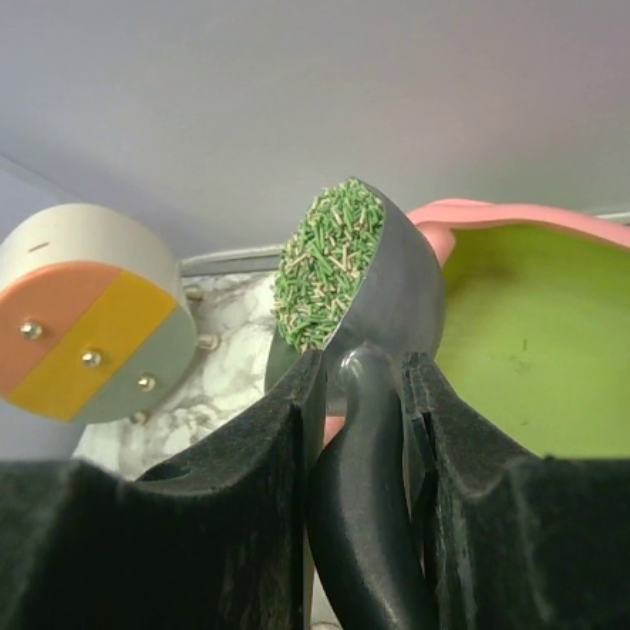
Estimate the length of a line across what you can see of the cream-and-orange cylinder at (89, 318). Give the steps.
Real size: about 27.2 cm
Opposite edges: (60, 419), (120, 214)
Size in pixels = sqrt((120 - 60)^2 + (419 - 214)^2) = 214 px
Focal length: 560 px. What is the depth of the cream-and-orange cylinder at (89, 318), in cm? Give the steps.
Depth = focal length * real size / size in pixels = 560 * 27.2 / 214 = 71.2 cm
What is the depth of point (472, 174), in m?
0.521
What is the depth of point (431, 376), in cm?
12.2
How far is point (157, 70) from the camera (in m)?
0.517
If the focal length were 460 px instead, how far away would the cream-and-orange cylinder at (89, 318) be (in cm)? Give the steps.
Depth = focal length * real size / size in pixels = 460 * 27.2 / 214 = 58.5 cm
